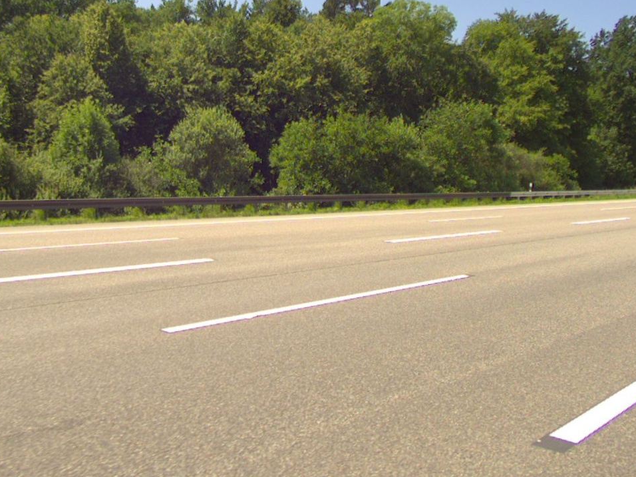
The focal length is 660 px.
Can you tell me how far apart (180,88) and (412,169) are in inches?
668

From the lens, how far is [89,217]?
21.8 m

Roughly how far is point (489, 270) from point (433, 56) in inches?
2360

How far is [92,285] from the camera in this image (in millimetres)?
8753

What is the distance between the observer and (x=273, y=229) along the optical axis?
19.3 metres

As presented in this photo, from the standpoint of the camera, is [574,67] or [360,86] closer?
[360,86]

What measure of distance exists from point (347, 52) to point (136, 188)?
3204 centimetres

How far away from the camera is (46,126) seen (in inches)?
1368

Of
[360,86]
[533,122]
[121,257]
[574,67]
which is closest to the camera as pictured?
[121,257]

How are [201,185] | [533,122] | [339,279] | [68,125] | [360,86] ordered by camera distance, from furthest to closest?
[533,122] → [360,86] → [201,185] → [68,125] → [339,279]

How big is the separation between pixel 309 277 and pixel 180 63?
3641 cm

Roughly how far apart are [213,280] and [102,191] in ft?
61.6

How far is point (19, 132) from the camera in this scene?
36.6m

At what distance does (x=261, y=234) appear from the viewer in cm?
1764

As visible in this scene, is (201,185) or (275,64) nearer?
(201,185)

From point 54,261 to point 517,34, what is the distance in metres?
78.9

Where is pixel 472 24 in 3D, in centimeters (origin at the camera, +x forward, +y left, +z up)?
(8135, -1796, 2438)

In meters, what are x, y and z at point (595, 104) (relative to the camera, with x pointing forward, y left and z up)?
(85.29, -32.26, 15.50)

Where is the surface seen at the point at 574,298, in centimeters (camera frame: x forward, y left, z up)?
(923, -315, -70)

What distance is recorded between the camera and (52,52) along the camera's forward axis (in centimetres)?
3994

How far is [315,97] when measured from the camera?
51.0 meters

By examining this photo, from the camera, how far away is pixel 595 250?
50.8 feet

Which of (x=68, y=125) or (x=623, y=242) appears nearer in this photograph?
(x=623, y=242)
